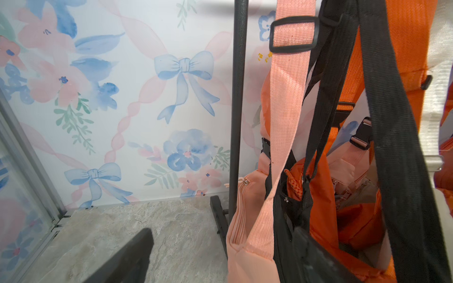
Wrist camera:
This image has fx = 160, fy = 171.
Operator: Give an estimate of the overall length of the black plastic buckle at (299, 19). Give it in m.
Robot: About 0.045 metres.
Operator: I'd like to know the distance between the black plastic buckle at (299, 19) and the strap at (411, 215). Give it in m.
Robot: About 0.182 metres.
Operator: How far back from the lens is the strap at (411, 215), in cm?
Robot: About 12.2 centimetres.
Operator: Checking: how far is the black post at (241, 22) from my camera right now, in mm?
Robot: About 174 millimetres.
